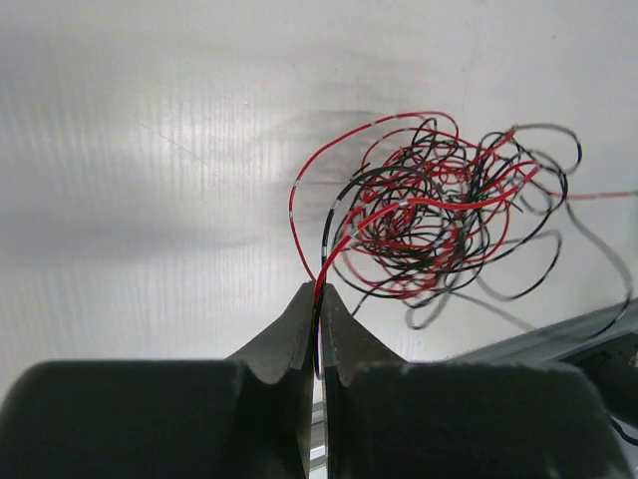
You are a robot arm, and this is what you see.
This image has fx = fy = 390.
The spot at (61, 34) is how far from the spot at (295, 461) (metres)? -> 0.190 metres
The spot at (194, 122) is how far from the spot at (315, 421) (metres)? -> 0.156 metres
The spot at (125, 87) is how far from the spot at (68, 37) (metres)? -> 0.027 metres
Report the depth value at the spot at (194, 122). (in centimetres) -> 19.5 centimetres
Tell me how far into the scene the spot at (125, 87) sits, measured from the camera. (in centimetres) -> 17.8 centimetres
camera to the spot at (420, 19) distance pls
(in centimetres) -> 23.5 centimetres
